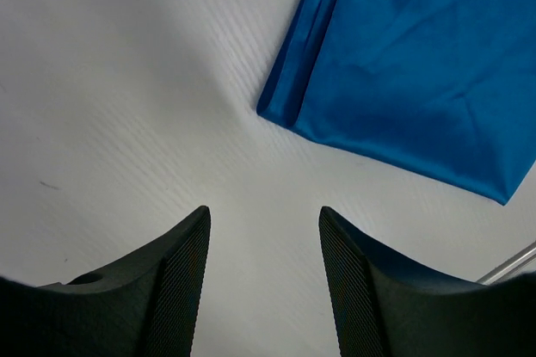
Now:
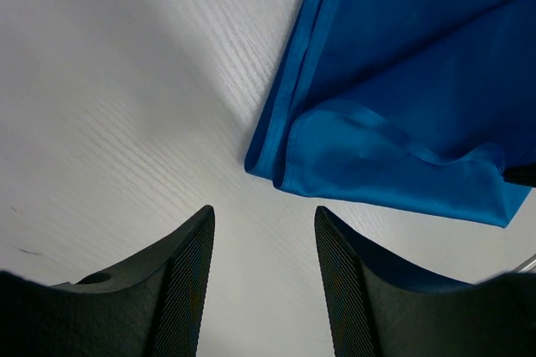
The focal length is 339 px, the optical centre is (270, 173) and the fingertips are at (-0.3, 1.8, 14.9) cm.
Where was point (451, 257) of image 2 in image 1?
[449, 234]
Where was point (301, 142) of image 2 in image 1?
[313, 86]
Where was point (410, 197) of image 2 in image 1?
[414, 156]
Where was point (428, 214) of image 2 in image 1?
[430, 178]
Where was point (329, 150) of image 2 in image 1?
[340, 98]
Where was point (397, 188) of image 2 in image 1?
[401, 145]
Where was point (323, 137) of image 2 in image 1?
[332, 84]
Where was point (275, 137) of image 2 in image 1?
[288, 79]
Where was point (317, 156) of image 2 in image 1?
[328, 103]
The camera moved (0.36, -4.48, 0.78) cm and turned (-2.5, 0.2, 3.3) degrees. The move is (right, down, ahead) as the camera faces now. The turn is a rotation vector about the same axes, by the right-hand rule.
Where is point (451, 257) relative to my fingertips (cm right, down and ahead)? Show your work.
In image 1: (449, 234)
Lens distortion: small
With the camera's turn undone = (449, 234) rotated by (2.5, -0.2, -3.3) degrees = (449, 208)
Disparity in y = 208 − 257 = -49 px
Pixels from centre = 208 − 173 = 35 px
Depth = (focal length × move down − pixels from centre × move ahead) ÷ disparity = (339 × (-4.48) − 35 × 0.78) ÷ (-49) = (-1518.72 − 27.3) ÷ (-49) = -1546.02 ÷ (-49) = 31.6 cm
Right of the camera = (x − centre x) × depth ÷ focal length = (451 − 270) × 31.6 ÷ 339 = 16.9 cm
Down from the camera = (y − centre y) × depth ÷ focal length = (257 − 173) × 31.6 ÷ 339 = 7.8 cm
From the fingertips = (right, down, depth) − fingertips = (16.9, 7.8, 31.6) − (-0.3, 1.8, 14.9) = (17.2, 6.0, 16.7) cm
Would the fingertips close on that exact spot? no
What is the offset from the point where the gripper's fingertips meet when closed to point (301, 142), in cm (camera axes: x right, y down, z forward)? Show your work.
In image 1: (313, 86)
Lens distortion: small
With the camera's turn undone = (313, 86) rotated by (2.5, -0.2, -3.3) degrees = (307, 68)
Disparity in y = 68 − 142 = -74 px
Pixels from centre = 68 − 173 = -105 px
Depth = (focal length × move down − pixels from centre × move ahead) ÷ disparity = (339 × (-4.48) − (-105) × 0.78) ÷ (-74) = (-1518.72 − (-81.9)) ÷ (-74) = -1436.82 ÷ (-74) = 19.4 cm
Right of the camera = (x − centre x) × depth ÷ focal length = (301 − 270) × 19.4 ÷ 339 = 1.8 cm
Down from the camera = (y − centre y) × depth ÷ focal length = (142 − 173) × 19.4 ÷ 339 = -1.8 cm
From the fingertips = (right, down, depth) − fingertips = (1.8, -1.8, 19.4) − (-0.3, 1.8, 14.9) = (2.1, -3.6, 4.5) cm
Would the fingertips close on that exact spot? no
